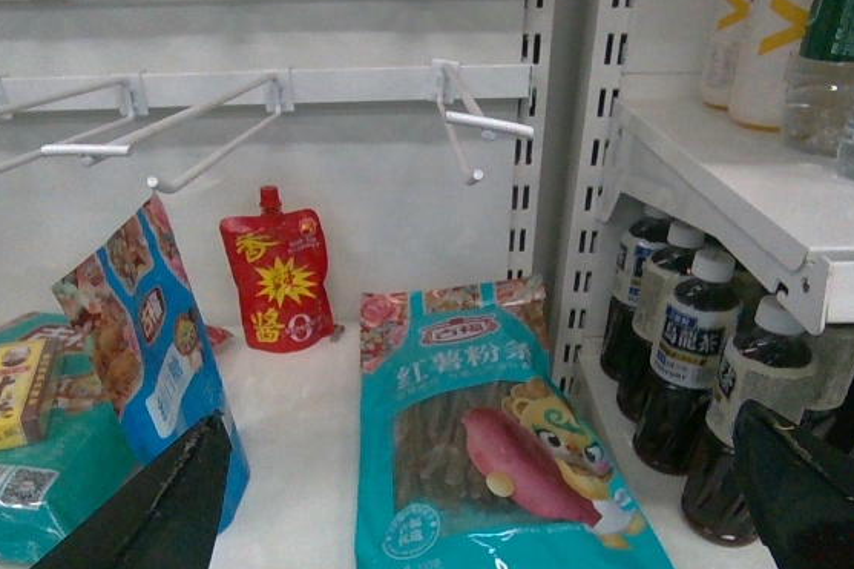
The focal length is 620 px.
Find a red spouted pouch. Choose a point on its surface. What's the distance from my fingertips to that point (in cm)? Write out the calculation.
Where the fingertips would meet: at (472, 442), depth ≈ 10.0 cm
Red spouted pouch: at (276, 250), depth ≈ 60.5 cm
Ahead = object depth - fingertip depth = 60.5 - 10.0 = 50.5 cm
Right of the fingertips ≈ -14.9 cm
Down from the fingertips ≈ -7.4 cm
Total distance = √(ahead² + right² + down²) = √(50.5² + (-14.9)² + (-7.4)²) = 53.2 cm
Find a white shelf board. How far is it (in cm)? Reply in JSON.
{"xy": [689, 172], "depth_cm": 42.0}
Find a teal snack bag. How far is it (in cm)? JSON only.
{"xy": [6, 503], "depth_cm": 40.4}
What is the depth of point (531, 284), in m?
0.677
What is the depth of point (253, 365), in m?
0.633
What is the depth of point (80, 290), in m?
0.324
